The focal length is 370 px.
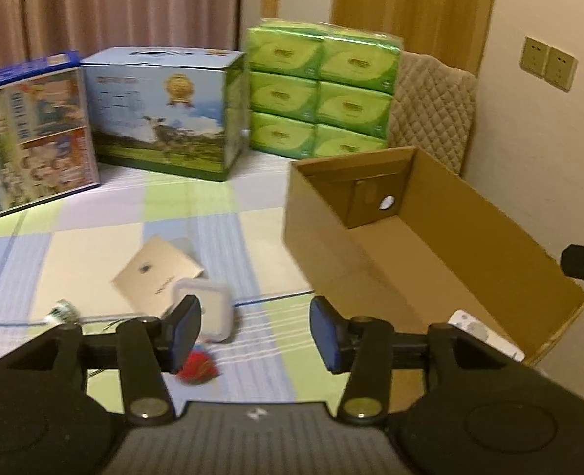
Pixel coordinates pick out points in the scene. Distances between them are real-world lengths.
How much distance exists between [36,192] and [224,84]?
13.86 inches

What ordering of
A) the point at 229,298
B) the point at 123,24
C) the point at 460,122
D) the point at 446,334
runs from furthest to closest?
the point at 123,24, the point at 460,122, the point at 229,298, the point at 446,334

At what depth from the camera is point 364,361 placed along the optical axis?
81mm

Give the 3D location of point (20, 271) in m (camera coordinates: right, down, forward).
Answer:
(-0.366, 0.053, 0.394)

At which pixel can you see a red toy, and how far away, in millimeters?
(198, 367), 321 millimeters

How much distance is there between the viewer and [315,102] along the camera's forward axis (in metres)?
0.602

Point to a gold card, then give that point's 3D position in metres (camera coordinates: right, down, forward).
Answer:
(159,272), at (-0.154, 0.042, 0.405)

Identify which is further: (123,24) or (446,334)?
(123,24)

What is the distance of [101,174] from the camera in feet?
1.923

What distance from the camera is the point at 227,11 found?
1250 mm

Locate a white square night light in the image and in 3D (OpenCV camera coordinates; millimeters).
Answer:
(213,311), at (-80, 77, 364)

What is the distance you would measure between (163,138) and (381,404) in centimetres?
58.0

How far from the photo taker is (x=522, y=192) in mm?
840

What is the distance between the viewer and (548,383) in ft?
0.203

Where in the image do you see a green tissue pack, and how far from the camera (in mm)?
(326,88), 581 mm

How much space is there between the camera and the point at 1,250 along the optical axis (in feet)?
1.348

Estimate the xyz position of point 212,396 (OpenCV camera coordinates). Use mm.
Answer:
(-75, 157, 328)

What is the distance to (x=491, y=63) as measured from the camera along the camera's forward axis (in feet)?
2.714

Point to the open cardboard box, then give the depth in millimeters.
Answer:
(438, 218), 501 millimeters

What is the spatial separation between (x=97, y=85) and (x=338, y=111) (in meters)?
0.415

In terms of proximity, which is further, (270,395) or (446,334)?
(270,395)

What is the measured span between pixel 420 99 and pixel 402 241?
447 millimetres
